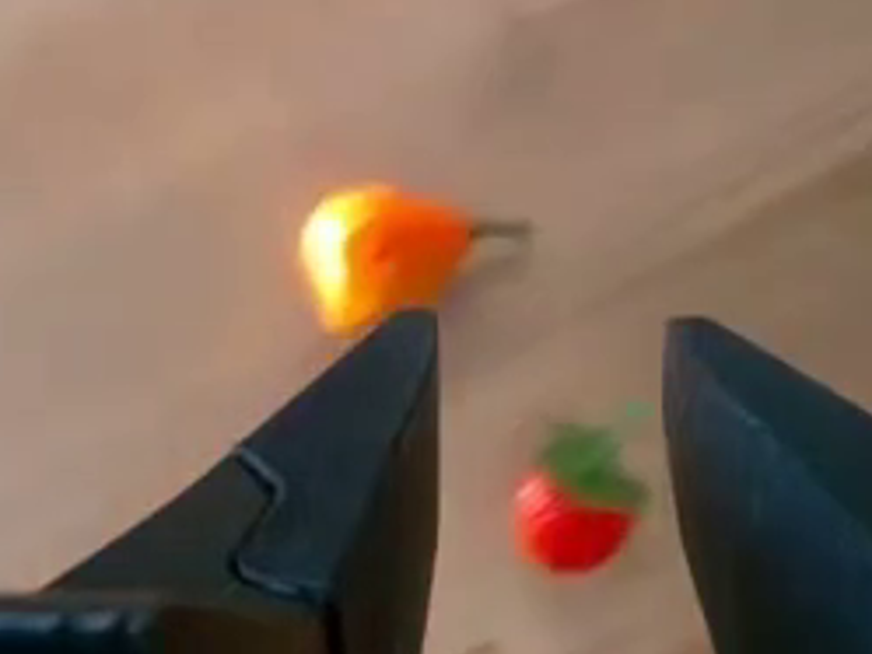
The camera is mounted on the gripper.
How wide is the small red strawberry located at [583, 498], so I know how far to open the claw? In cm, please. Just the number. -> 2.4
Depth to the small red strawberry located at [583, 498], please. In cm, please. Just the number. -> 24.5
